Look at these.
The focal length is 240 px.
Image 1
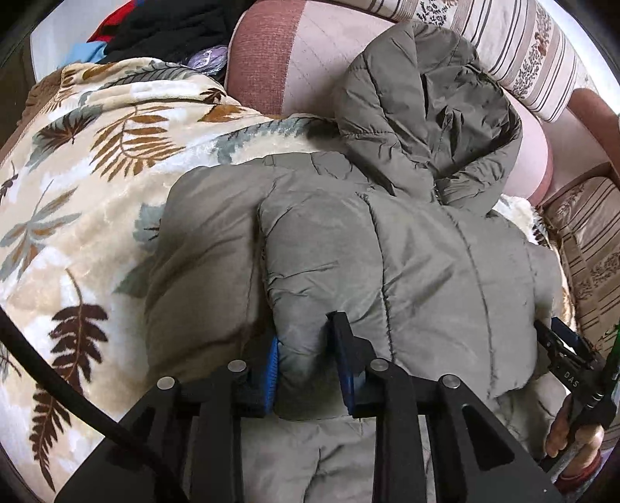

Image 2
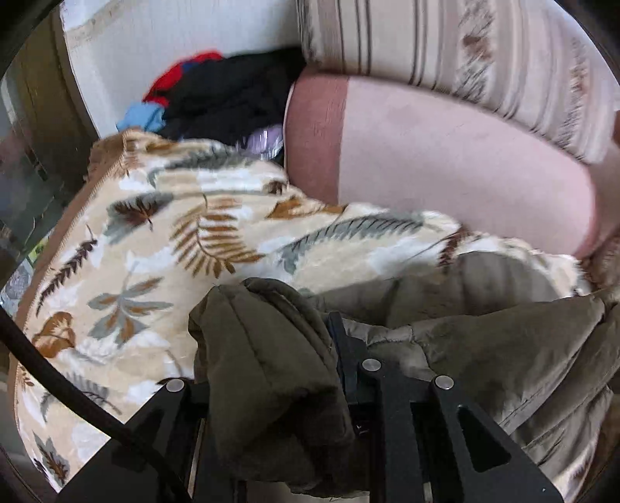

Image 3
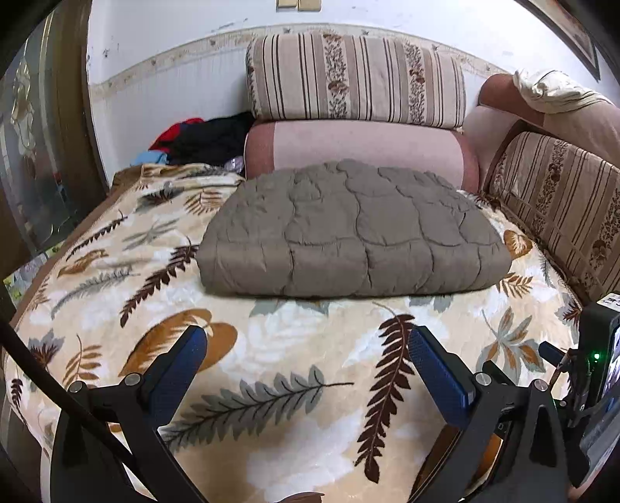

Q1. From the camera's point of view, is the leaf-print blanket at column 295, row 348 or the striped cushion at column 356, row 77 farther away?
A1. the striped cushion

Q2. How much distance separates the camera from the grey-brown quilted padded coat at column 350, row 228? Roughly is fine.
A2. 31 cm

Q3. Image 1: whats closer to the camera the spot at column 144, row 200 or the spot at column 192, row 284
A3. the spot at column 192, row 284

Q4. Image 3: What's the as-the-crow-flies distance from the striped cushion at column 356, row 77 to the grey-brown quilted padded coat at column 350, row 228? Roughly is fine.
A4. 58 cm

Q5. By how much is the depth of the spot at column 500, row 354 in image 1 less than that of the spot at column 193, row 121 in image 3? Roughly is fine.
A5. 66 cm

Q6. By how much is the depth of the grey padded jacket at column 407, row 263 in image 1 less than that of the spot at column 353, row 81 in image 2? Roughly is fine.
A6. 17 cm

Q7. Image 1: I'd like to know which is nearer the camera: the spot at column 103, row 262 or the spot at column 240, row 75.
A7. the spot at column 103, row 262

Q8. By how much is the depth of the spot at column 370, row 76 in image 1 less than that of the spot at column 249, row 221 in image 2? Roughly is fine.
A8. 17 cm

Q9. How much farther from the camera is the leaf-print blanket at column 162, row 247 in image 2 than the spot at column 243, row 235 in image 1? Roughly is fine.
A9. 18 cm

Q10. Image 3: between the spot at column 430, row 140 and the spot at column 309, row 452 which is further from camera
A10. the spot at column 430, row 140

